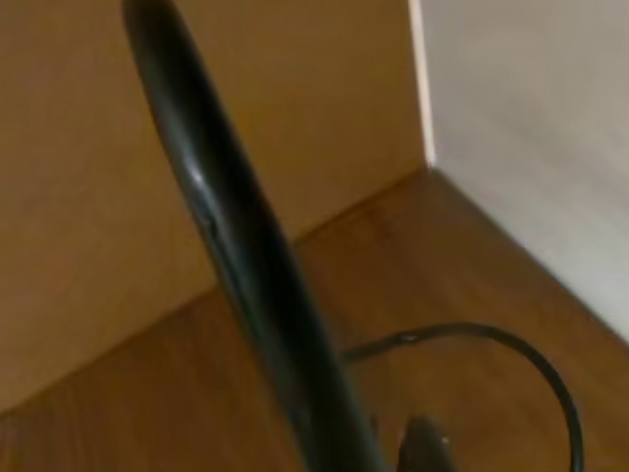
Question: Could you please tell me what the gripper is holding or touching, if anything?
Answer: No gripper fingers can be clearly made out, so I can't tell whether anything is being held or touched.

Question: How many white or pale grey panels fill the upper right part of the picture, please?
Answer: Just one.

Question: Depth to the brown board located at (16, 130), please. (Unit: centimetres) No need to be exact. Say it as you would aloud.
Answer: Forty centimetres

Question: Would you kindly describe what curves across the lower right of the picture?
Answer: It is a thin, dark, curved object that looks like a cable or tube.

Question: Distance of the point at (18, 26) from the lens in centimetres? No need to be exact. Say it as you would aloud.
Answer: Thirty-six centimetres

